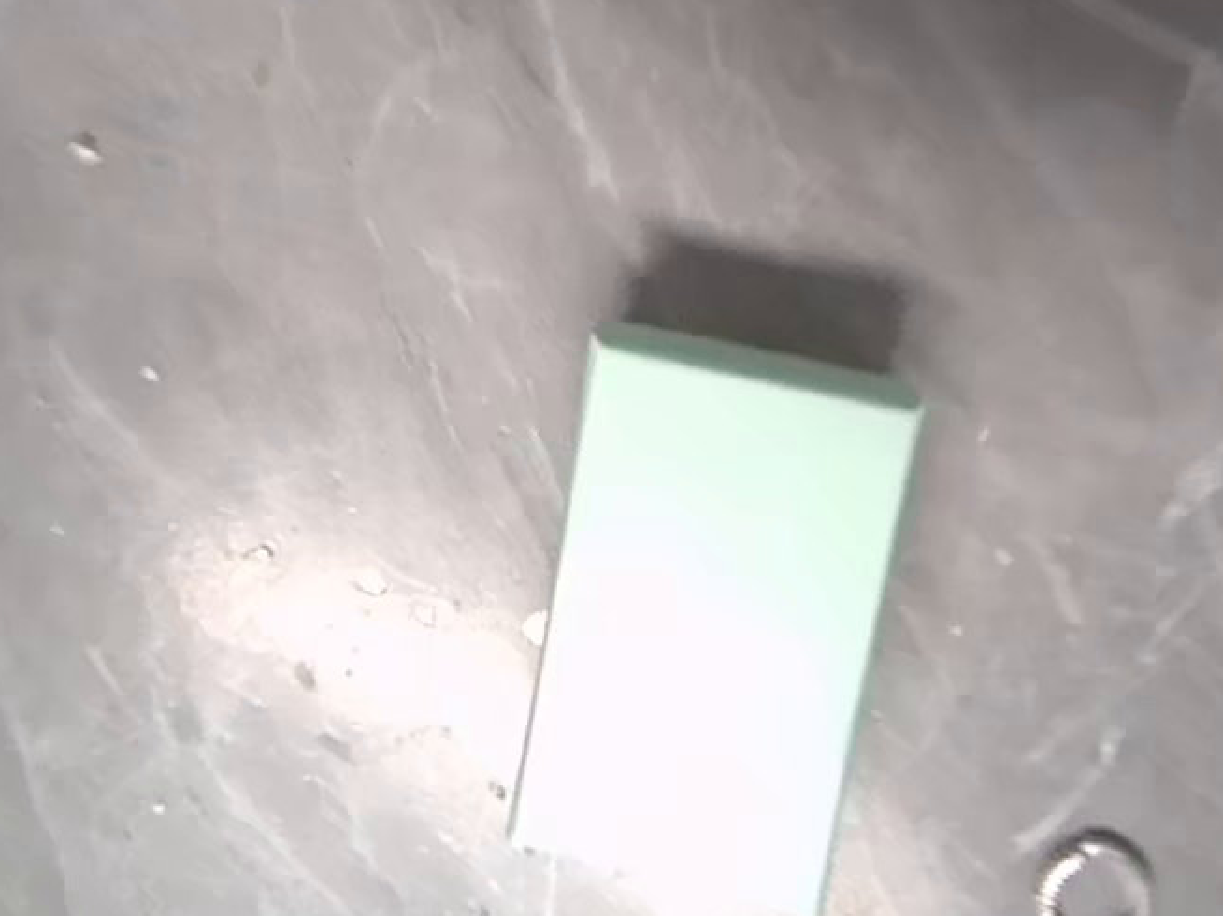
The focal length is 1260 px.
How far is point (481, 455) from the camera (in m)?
0.228
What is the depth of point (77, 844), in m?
0.250
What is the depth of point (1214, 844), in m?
0.214
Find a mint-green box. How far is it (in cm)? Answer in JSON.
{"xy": [724, 619], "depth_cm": 19.5}
